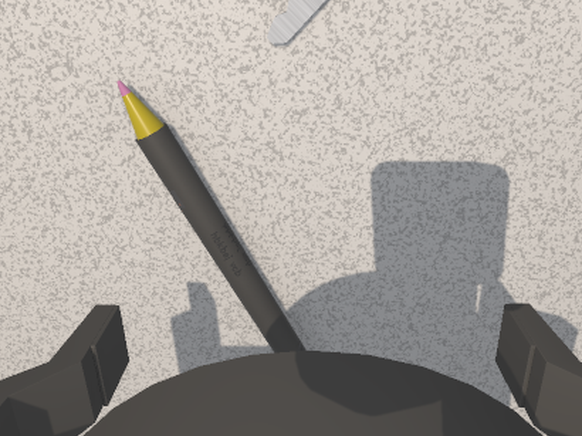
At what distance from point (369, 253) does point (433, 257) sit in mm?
23

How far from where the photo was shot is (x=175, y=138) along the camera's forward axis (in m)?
0.15

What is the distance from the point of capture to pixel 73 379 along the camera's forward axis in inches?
4.31

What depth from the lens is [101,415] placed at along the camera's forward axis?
0.22 metres

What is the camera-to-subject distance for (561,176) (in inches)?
6.30

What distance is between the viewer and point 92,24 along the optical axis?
14.0 cm

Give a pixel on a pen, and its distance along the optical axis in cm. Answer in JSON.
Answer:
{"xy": [209, 223], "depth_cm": 16.0}

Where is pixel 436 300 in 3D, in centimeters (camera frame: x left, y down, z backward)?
(-5.4, 3.0, -18.5)

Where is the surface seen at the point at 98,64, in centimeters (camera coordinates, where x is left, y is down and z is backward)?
(5.8, -4.6, -14.6)

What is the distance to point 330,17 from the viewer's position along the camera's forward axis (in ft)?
0.45

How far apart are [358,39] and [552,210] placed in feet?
0.29

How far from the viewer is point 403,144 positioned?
15.6 cm

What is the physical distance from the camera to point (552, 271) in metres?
0.18
